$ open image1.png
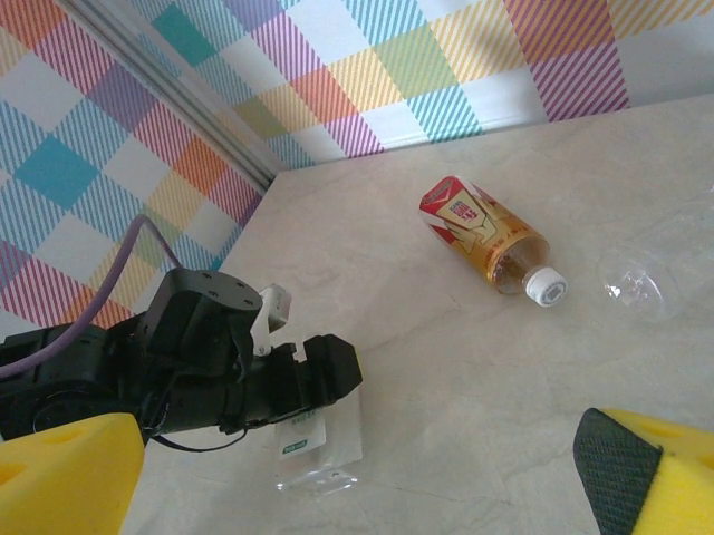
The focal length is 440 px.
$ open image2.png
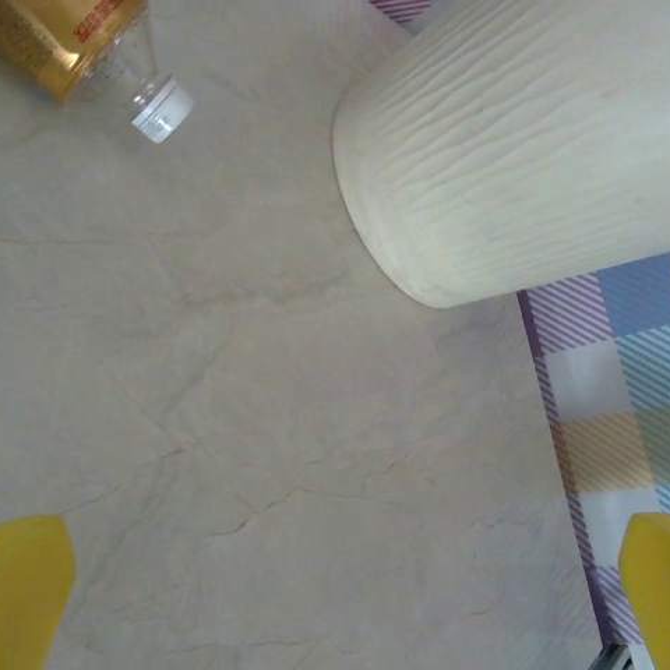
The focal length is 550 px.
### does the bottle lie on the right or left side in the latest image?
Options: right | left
left

